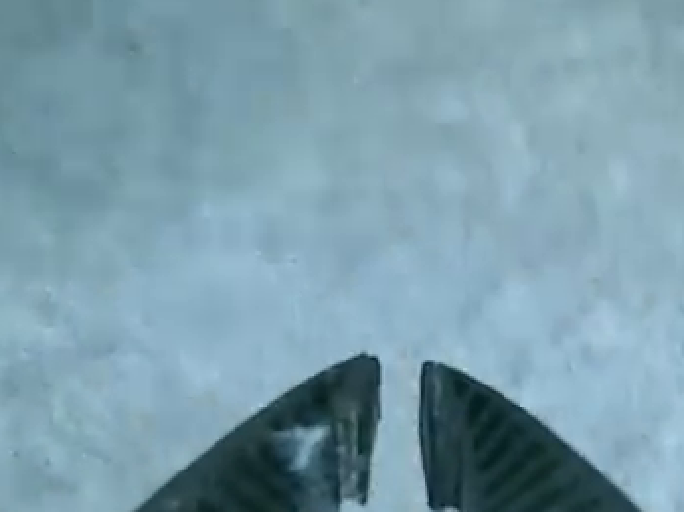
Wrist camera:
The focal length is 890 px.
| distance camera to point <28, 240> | 201 millimeters |
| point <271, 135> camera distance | 194 millimeters |
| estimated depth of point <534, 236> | 194 millimeters |
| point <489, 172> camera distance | 192 millimeters |
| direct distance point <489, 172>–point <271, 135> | 48 millimeters |
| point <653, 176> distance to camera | 190 millimeters |
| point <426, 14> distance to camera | 188 millimeters |
